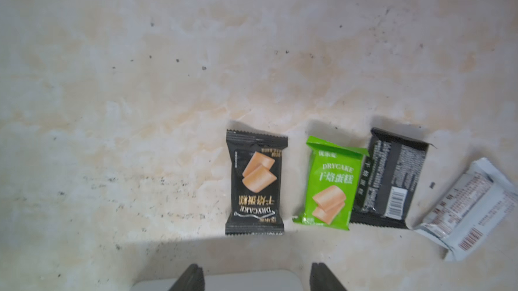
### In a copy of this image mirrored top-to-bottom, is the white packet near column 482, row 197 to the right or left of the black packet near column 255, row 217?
Right.

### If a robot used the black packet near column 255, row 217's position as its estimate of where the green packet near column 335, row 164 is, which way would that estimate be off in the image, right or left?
Left.

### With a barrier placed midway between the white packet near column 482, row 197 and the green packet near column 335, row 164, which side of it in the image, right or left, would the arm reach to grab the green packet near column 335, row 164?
Left.

